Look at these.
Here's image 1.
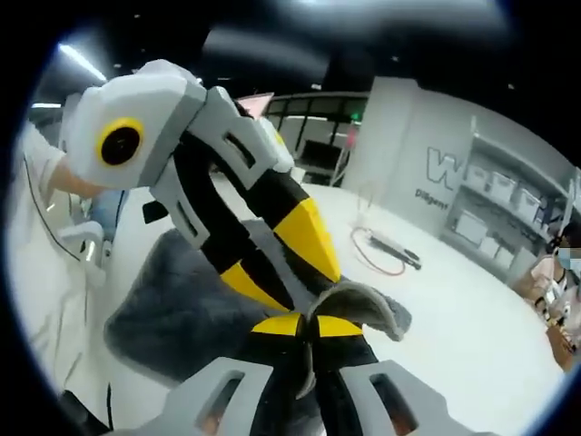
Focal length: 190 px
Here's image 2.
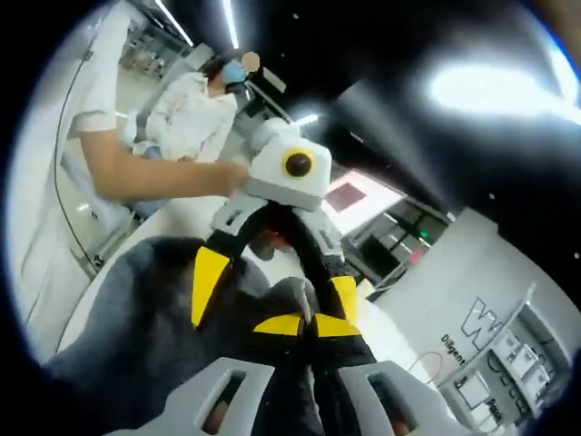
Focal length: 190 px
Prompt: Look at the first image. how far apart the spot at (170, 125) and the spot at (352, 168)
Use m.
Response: 2.83

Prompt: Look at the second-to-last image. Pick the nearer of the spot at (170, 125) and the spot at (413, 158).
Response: spot at (170, 125)

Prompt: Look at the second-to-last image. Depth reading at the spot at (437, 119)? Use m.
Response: 1.83

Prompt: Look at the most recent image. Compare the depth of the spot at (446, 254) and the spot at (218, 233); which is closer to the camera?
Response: spot at (218, 233)

